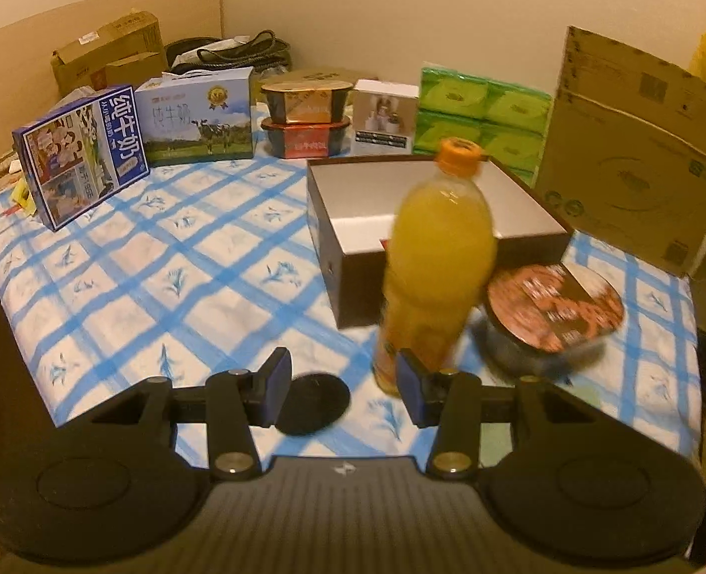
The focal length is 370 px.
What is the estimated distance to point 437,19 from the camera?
3.316ft

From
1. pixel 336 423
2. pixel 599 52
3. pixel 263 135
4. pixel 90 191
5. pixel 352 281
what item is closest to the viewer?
pixel 336 423

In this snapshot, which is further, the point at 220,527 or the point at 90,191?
the point at 90,191

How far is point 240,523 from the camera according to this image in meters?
0.046

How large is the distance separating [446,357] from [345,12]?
1.376 metres

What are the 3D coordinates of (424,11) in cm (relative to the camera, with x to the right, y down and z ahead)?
(25.7, -94.5, 101.4)

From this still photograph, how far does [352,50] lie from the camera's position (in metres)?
1.240

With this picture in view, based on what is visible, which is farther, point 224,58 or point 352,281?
point 224,58

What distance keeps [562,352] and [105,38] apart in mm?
1544

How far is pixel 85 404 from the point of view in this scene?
0.337 metres

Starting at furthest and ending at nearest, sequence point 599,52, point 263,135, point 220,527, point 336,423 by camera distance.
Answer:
point 263,135
point 599,52
point 336,423
point 220,527

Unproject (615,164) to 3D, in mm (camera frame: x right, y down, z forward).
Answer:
(502, -222, 549)

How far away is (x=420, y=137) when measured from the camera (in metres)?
0.687

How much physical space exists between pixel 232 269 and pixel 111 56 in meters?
1.103

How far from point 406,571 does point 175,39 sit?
6.100 feet

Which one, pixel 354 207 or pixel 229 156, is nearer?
pixel 354 207

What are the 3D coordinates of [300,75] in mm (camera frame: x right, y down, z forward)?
(-189, -774, 1203)

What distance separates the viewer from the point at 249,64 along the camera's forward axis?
1.177 meters

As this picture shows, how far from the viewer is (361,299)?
43.5cm

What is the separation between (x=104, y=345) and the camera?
403mm

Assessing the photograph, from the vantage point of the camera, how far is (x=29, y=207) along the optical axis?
620 mm

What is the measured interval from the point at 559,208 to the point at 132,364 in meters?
0.797

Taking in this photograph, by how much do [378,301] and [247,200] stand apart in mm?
377
